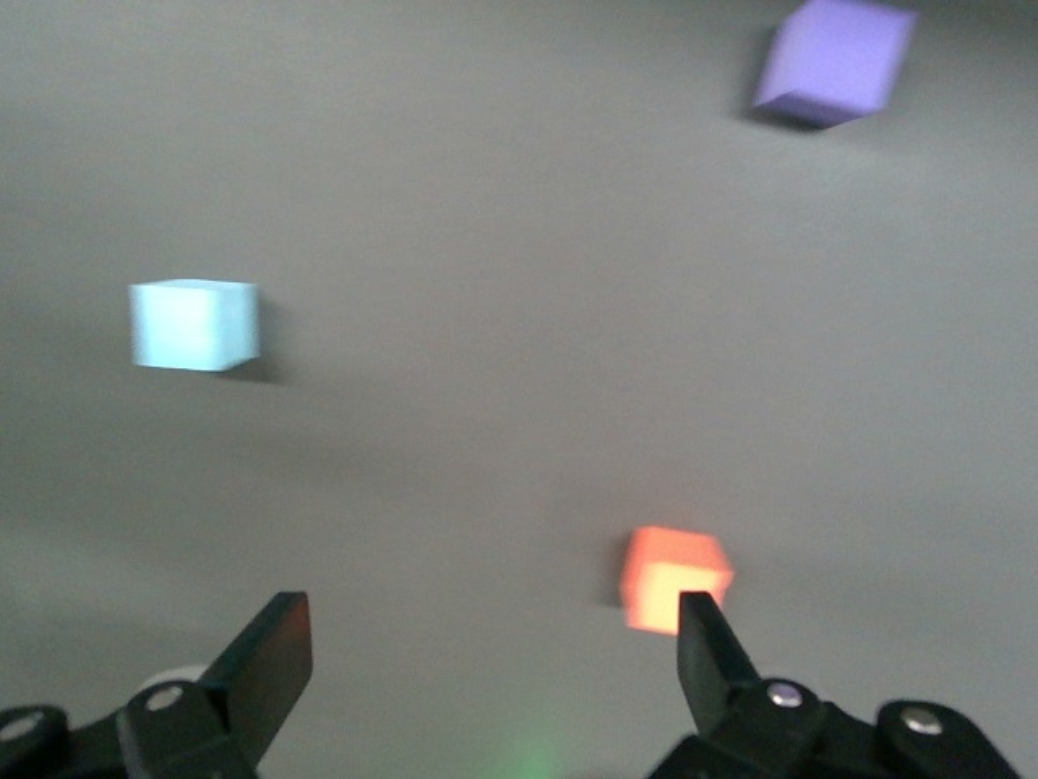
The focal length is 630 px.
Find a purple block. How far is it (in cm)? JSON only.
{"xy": [837, 52], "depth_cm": 41.2}
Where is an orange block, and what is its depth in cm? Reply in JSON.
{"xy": [672, 563], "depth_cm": 50.0}
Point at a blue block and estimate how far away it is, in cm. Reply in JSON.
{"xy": [192, 323], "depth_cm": 46.5}
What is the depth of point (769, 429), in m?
0.530
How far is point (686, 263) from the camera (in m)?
0.499
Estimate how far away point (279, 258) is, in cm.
51.0
